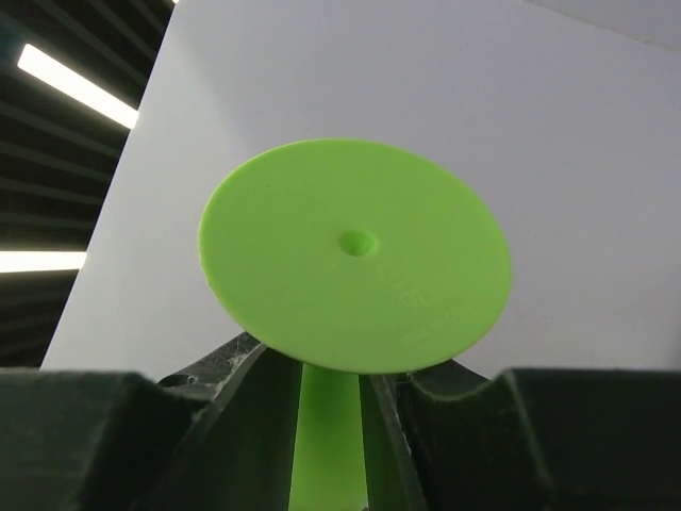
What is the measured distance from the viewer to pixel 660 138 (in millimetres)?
603

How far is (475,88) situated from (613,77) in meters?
0.20

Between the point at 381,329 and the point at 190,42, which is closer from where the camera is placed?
the point at 381,329

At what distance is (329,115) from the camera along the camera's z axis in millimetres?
623

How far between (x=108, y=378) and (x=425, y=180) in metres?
0.10

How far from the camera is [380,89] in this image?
0.62m

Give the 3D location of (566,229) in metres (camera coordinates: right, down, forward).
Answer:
(0.339, -0.034, 0.614)

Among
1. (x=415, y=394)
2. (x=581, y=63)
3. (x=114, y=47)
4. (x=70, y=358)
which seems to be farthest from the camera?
(x=114, y=47)

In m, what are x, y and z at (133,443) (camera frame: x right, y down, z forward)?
(-0.015, 0.014, 0.031)

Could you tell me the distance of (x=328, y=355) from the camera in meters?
0.08

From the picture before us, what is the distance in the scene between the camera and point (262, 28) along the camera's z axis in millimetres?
626

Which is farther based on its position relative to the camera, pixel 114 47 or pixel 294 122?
pixel 114 47

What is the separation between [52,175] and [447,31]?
1.15 metres

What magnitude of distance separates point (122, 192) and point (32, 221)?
0.79 metres

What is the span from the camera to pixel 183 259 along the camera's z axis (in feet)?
2.12

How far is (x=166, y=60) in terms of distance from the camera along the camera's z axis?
0.64 metres

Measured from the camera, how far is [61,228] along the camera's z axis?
4.194 feet

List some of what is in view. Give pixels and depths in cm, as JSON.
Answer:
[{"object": "slim stem", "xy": [330, 447], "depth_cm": 11.0}]
